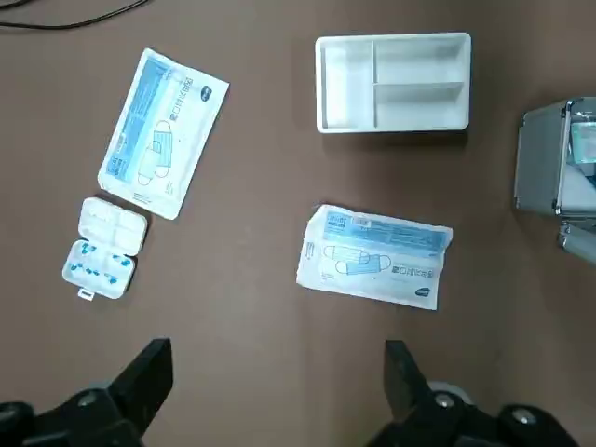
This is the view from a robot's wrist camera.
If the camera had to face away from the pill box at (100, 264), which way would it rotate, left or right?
right
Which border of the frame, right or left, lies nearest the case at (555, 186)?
right
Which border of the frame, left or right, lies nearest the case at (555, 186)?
right
